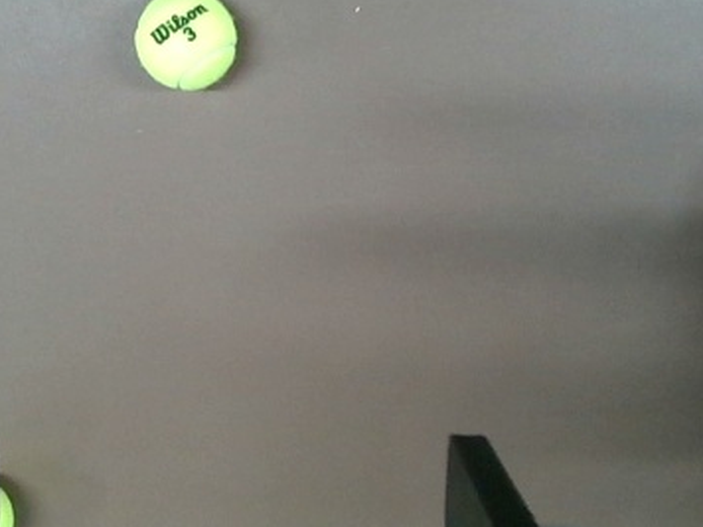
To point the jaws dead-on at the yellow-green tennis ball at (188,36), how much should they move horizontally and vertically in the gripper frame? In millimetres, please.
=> 44 mm to the left / 131 mm up.
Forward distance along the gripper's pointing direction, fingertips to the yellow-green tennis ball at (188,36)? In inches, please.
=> 13.6 in.
